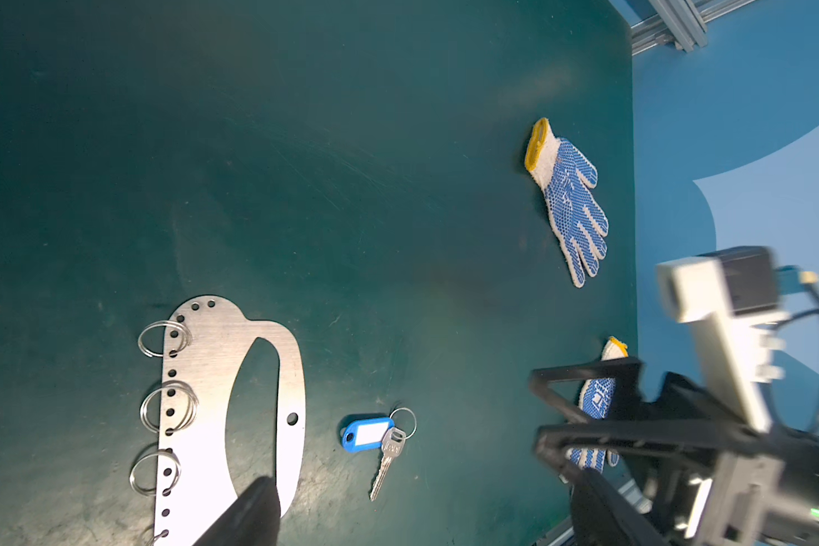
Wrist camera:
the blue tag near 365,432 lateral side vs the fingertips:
left
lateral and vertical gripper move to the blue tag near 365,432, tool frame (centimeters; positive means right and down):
-4.0, 13.8
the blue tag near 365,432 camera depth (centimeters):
28.7
